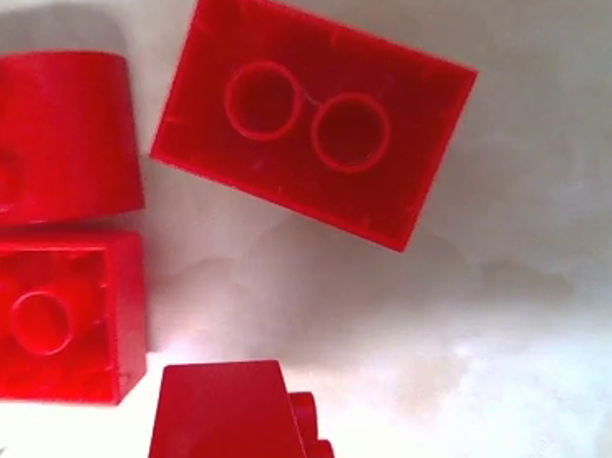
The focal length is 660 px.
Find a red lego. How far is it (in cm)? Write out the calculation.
Pixel: (299, 110)
Endpoints: (177, 69), (440, 162)
Span in the image = √((440 − 177)² + (162 − 69)²) = 279 px
Actual span ≈ 4.7 cm
Distance = focal length × actual span ÷ span in the image = 660 × 4.7 ÷ 279 = 11.1 cm
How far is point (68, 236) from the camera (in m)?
0.126
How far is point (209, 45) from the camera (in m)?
0.110
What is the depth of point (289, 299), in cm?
14.0
